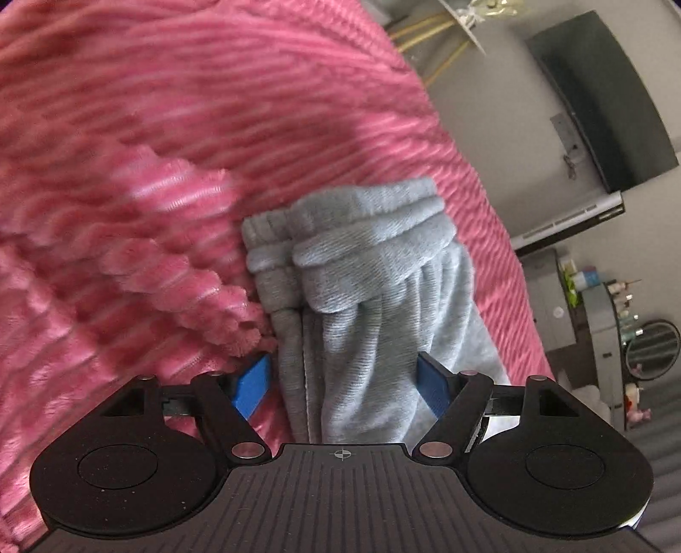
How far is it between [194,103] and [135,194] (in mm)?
66

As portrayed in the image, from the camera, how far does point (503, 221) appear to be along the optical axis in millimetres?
1665

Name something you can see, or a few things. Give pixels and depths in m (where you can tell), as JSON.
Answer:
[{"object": "dark wall-mounted screen", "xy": [605, 94]}, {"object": "round mirror", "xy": [651, 351]}, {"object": "grey pants", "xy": [375, 298]}, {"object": "pink ribbed blanket", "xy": [170, 128], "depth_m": 0.125}]

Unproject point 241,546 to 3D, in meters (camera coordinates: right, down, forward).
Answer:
(-0.016, 0.042, 0.035)

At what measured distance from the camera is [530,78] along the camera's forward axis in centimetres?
124.7

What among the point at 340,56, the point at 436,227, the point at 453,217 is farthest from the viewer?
the point at 453,217

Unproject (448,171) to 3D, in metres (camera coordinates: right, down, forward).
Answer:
(0.139, -0.145, 0.385)

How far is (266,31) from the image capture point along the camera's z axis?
0.198 m

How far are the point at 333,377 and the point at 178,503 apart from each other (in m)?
0.090

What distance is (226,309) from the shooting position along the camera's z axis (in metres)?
0.128

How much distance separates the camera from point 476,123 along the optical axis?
153.3 cm

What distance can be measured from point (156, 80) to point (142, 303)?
4.67 inches

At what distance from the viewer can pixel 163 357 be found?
107 mm

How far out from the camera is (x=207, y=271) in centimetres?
12.5

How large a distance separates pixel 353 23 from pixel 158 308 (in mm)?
457

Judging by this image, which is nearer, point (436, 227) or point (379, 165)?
point (436, 227)

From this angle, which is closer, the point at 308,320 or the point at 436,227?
the point at 308,320

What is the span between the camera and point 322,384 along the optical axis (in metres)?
0.132
